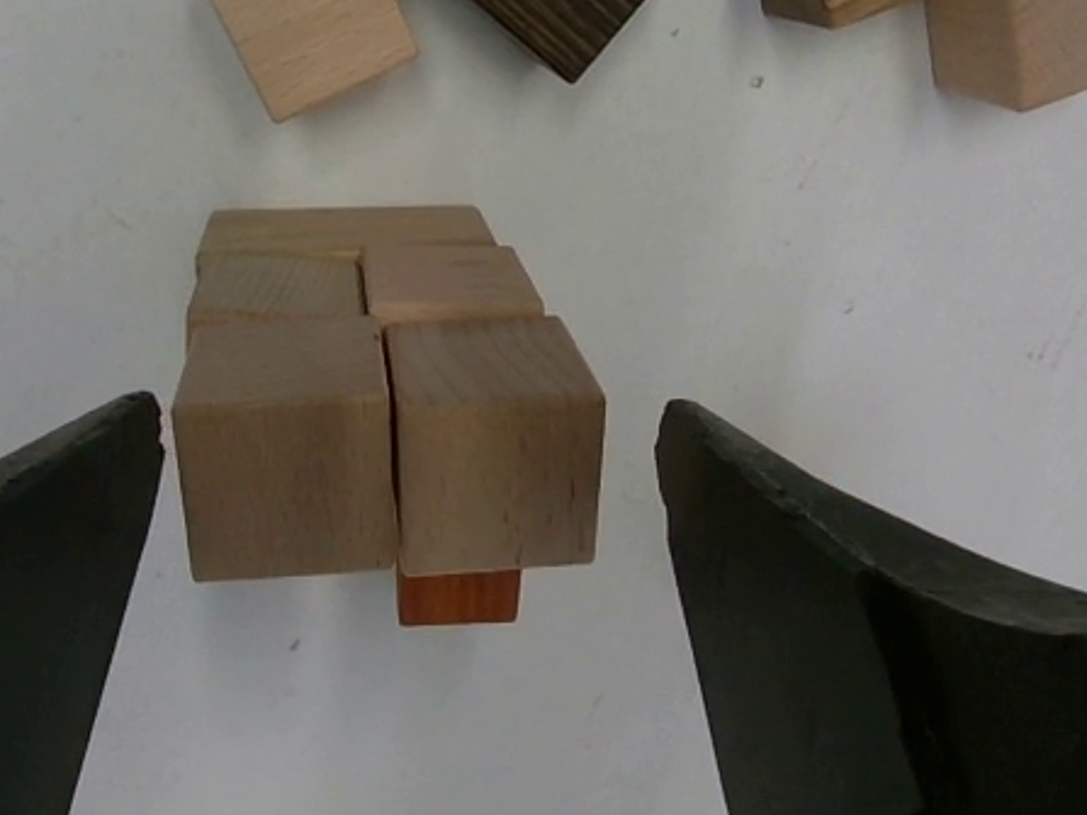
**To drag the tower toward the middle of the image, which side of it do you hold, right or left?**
Right.

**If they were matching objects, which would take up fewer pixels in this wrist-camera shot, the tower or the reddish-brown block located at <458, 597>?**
The reddish-brown block.

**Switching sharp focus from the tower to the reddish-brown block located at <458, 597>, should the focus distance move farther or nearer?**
Farther.

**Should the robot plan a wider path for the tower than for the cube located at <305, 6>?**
Yes.

